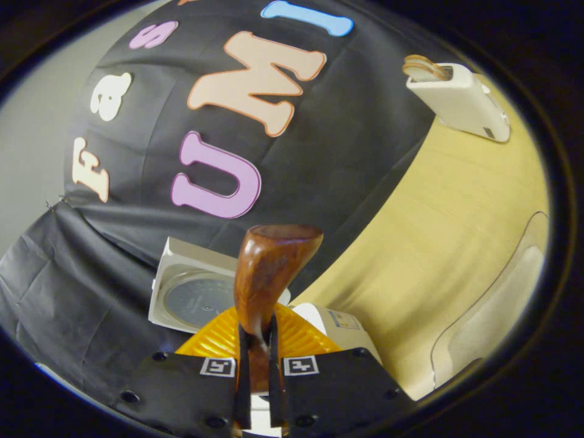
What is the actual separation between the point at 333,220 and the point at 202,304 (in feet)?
1.614

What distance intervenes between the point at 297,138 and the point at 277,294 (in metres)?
0.517

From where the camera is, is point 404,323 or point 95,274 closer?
point 404,323

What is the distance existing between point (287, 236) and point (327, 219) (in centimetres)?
57.9

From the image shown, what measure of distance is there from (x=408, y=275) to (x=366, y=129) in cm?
45.0

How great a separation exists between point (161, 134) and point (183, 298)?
54.2 centimetres

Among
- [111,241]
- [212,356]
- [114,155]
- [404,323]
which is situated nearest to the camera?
[212,356]

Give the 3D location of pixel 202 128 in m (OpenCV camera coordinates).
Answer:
(-0.244, -0.303, 0.467)

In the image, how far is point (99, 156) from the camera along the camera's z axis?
1.424 ft

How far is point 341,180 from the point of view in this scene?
57.7 cm

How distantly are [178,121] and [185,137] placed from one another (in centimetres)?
6.5

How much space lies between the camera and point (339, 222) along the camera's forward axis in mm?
651

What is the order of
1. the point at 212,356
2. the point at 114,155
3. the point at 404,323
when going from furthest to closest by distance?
the point at 114,155
the point at 404,323
the point at 212,356

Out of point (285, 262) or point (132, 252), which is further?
point (132, 252)

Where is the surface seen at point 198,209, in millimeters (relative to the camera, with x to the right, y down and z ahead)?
(-309, -37, 595)

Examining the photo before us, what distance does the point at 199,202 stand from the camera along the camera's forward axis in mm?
585

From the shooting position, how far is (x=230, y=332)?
89 mm

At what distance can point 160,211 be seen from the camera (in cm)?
57.0

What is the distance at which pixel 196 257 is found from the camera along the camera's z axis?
220 millimetres

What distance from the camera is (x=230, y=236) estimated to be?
0.655 metres

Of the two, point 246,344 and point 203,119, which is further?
point 203,119

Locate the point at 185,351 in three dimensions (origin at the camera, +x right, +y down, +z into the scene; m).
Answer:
(-0.048, 0.074, 0.064)

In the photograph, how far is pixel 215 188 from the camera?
568 millimetres
